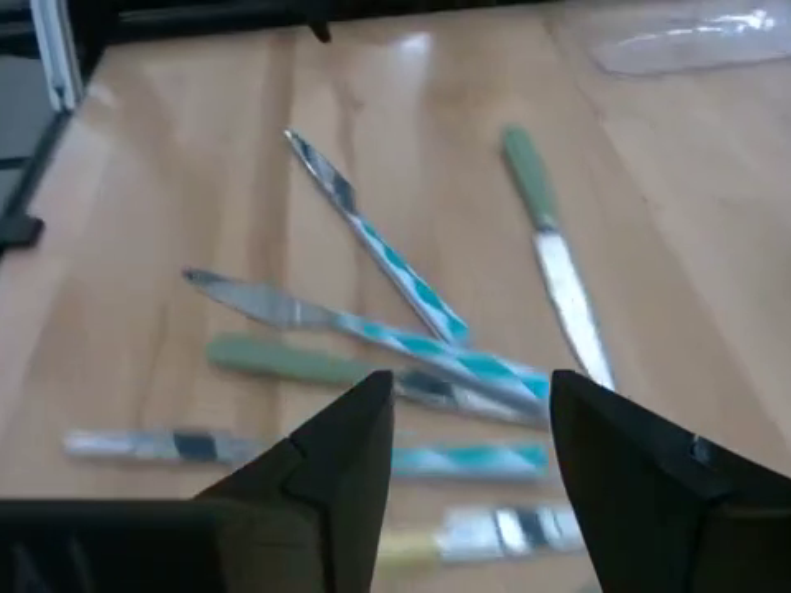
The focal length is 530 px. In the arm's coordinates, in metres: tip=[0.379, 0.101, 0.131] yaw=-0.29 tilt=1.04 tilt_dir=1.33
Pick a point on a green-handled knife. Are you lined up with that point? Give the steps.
Green-handled knife: at (521, 154)
Spot straight below the gripper: (473, 551)
Offset right in the picture ≈ 0.050 m
Offset up in the picture ≈ 0.254 m
Picture right, in the arm's axes = (cos(yaw), sin(yaw)) = (cos(-0.29), sin(-0.29)) = (0.958, -0.286)
Picture up, in the arm's axes = (-sin(yaw), cos(yaw)) = (0.286, 0.958)
Move = offset right × picture right + offset up × picture up = 0.050 × (0.958, -0.286) + 0.254 × (0.286, 0.958) = (0.121, 0.229) m
New position = tip + move = (0.379, 0.101) + (0.121, 0.229) = (0.500, 0.330) m
Distance to move = √(0.121² + 0.229²) = 0.259 m
Lined up (within 0.02 m)? 0.259 ≥ 0.02, so no
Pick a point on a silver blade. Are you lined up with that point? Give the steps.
Silver blade: at (261, 302)
Spot straight below the gripper: (473, 551)
Offset right in the picture ≈ -0.110 m
Offset up in the picture ≈ 0.132 m
Picture right, in the arm's axes = (cos(yaw), sin(yaw)) = (cos(-0.29), sin(-0.29)) = (0.958, -0.286)
Picture up, in the arm's axes = (-sin(yaw), cos(yaw)) = (0.286, 0.958)
Move = offset right × picture right + offset up × picture up = -0.110 × (0.958, -0.286) + 0.132 × (0.286, 0.958) = (-0.068, 0.158) m
New position = tip + move = (0.379, 0.101) + (-0.068, 0.158) = (0.311, 0.259) m
Distance to move = √((-0.068)² + 0.158²) = 0.172 m
Lined up (within 0.02 m)? 0.172 ≥ 0.02, so no
